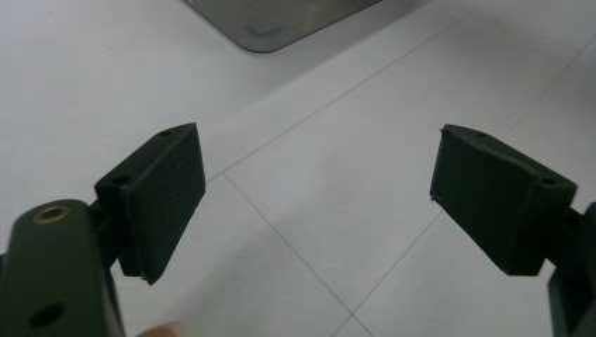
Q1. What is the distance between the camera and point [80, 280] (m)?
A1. 0.050 m

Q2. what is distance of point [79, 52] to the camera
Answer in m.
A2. 0.201 m

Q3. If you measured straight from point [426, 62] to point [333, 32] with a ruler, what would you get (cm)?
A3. 7.7 cm

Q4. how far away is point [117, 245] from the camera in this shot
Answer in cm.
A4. 7.2 cm

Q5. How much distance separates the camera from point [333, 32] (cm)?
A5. 24.3 cm

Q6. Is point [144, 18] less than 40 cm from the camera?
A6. yes

